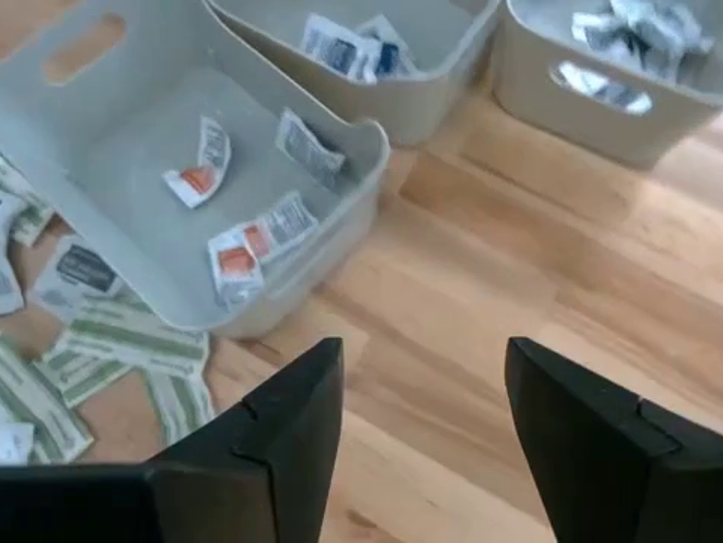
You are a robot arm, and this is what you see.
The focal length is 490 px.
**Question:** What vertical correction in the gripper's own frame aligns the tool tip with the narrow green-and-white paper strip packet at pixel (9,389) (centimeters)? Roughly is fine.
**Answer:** down: 11 cm

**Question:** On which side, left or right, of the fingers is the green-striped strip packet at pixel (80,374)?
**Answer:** left

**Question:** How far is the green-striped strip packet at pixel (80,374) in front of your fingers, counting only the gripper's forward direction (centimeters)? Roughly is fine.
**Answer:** 15 cm

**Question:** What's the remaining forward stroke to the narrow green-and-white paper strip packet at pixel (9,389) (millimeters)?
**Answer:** 139 mm

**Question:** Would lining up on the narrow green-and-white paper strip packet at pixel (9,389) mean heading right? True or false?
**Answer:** false

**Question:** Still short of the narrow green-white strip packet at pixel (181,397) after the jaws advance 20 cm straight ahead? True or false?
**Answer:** false

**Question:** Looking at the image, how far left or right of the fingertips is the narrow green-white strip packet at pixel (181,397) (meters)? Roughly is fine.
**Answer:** left: 0.13 m

